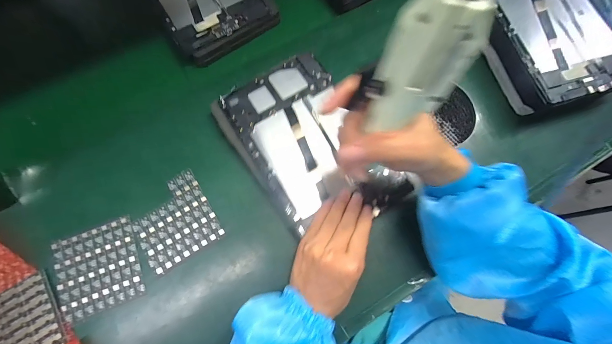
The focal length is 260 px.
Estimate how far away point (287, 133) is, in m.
0.33
